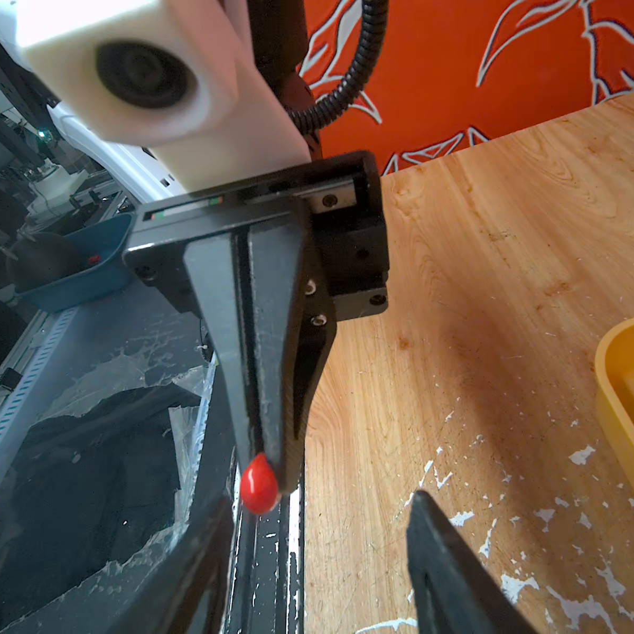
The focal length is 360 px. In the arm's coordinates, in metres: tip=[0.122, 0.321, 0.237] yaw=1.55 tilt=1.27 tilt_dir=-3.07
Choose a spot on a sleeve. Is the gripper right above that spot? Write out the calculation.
Sleeve: pixel (259, 490)
Spot straight below the gripper: (414, 625)
Offset right in the picture ≈ -0.015 m
Offset up in the picture ≈ 0.004 m
Picture right, in the arm's axes = (cos(yaw), sin(yaw)) = (cos(1.55), sin(1.55)) = (0.021, 1.000)
Picture up, in the arm's axes = (-sin(yaw), cos(yaw)) = (-1.000, 0.021)
Move = offset right × picture right + offset up × picture up = -0.015 × (0.021, 1.000) + 0.004 × (-1.000, 0.021) = (-0.004, -0.015) m
Goal = tip + move = (0.122, 0.321) + (-0.004, -0.015) = (0.118, 0.306) m
Length of the move = √((-0.004)² + (-0.015)²) = 0.016 m
Lined up (within 0.02 m)? 0.016 < 0.02, so yes
